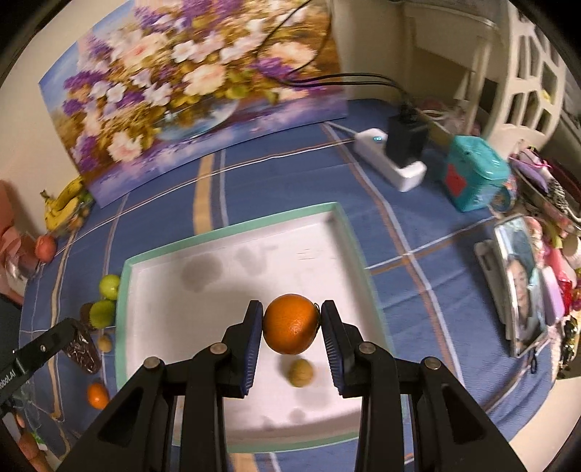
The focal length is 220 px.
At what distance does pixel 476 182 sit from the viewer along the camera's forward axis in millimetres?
190

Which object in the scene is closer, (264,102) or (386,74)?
(264,102)

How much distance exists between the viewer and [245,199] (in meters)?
0.293

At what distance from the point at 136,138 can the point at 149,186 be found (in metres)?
0.104

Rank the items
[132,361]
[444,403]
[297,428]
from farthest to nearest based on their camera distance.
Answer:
1. [132,361]
2. [297,428]
3. [444,403]

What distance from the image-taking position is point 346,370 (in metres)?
0.067

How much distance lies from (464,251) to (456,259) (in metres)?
0.020

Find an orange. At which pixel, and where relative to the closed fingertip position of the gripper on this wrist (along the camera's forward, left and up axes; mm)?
(291, 323), offset (-20, 0, -1)

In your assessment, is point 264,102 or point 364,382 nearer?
point 364,382

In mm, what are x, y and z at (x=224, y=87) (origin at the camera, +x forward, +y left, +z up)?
(293, 109, 274)

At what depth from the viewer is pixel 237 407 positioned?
6.76 inches

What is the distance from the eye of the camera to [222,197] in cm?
30.1

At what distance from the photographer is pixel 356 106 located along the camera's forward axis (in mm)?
398

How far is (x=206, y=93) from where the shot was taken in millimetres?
291

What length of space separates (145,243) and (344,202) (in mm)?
294

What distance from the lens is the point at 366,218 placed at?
0.823 feet

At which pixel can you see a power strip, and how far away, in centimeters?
[406,176], 25.0 centimeters

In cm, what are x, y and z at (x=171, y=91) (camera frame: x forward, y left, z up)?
(27.0, 20.2, 27.0)

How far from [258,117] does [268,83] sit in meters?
0.068
